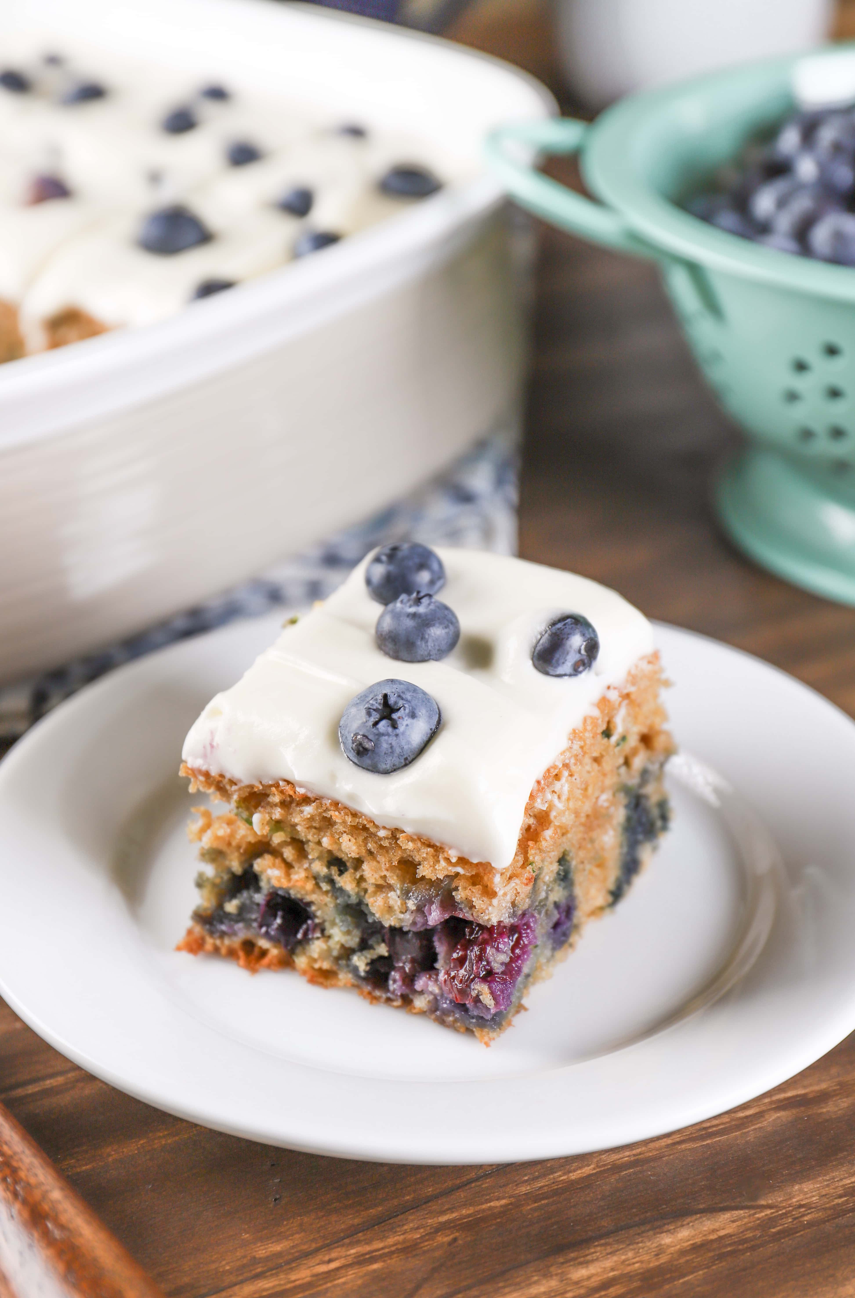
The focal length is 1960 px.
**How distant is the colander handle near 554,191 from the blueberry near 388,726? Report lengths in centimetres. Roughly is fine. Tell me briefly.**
About 14 cm, straight-line.

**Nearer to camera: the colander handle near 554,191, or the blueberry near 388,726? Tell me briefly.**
The blueberry.

